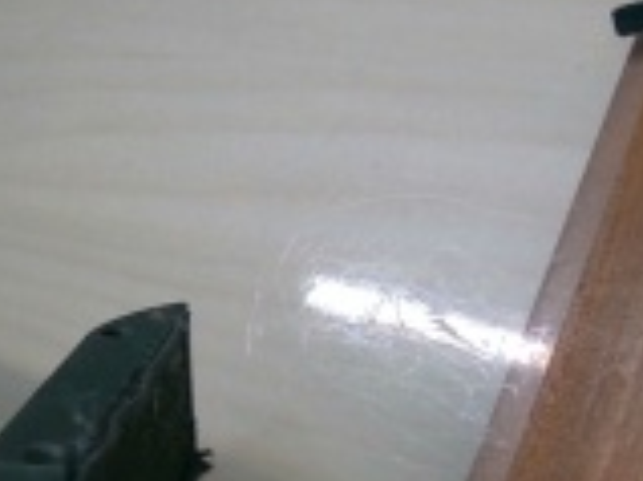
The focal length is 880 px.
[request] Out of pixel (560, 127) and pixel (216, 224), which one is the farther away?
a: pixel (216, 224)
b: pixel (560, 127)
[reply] a
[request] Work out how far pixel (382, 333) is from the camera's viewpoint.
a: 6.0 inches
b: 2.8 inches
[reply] a
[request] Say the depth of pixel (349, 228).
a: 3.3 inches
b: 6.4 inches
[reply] b
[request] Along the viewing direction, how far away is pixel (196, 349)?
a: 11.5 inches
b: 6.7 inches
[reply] b
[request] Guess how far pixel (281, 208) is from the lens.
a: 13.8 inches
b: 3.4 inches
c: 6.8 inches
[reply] c
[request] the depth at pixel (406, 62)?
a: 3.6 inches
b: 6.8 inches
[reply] b
